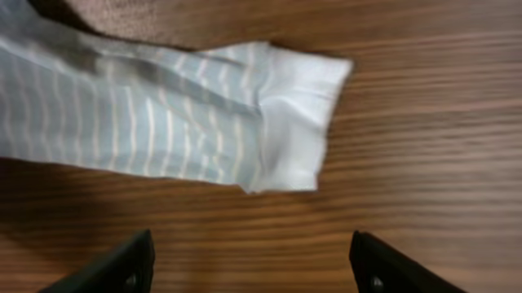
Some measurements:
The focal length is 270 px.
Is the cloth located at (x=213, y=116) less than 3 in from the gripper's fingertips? Yes.
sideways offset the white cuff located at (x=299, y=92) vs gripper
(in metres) 0.018 m right.
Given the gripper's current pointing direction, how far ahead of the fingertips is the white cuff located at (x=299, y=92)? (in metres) 0.045 m.
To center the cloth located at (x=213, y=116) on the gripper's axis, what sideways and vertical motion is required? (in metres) 0.022 m left; 0.030 m up.
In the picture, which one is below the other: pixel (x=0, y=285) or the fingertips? Pixel (x=0, y=285).
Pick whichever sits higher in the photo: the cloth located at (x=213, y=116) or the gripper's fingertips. The cloth located at (x=213, y=116).
